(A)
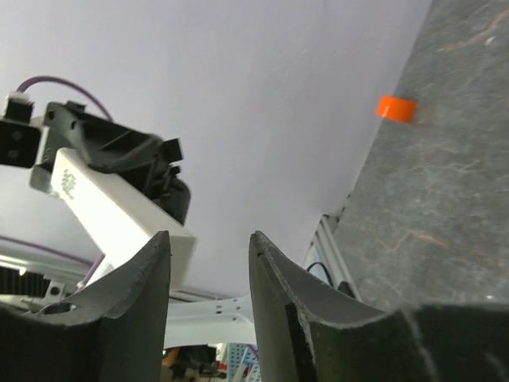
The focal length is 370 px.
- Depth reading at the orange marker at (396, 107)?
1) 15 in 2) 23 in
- 2
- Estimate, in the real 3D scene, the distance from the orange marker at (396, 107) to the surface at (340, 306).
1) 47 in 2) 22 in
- 2
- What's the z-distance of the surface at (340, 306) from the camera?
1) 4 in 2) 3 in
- 2
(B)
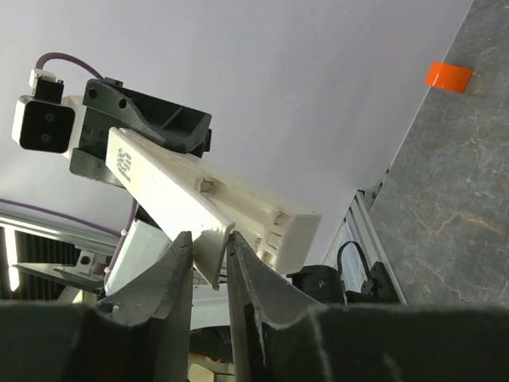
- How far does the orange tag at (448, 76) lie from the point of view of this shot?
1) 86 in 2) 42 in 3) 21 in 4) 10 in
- 3
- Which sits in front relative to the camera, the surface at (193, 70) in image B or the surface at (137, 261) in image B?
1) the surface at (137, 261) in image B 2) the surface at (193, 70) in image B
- 1
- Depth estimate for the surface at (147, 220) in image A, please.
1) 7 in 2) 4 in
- 1
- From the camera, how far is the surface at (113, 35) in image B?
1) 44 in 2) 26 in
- 2
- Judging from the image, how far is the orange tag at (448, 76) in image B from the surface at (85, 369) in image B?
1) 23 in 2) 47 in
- 1
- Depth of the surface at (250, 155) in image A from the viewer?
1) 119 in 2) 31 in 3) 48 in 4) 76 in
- 2
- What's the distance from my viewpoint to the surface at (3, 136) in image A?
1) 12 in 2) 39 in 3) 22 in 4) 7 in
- 1
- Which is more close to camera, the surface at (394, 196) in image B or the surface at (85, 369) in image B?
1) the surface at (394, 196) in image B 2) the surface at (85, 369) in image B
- 2
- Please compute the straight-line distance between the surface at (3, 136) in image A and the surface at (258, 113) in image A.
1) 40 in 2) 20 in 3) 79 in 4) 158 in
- 2
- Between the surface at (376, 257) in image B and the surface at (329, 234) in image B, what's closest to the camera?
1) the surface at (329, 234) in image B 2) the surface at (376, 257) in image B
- 2
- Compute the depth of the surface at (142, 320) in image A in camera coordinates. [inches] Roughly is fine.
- 3 in
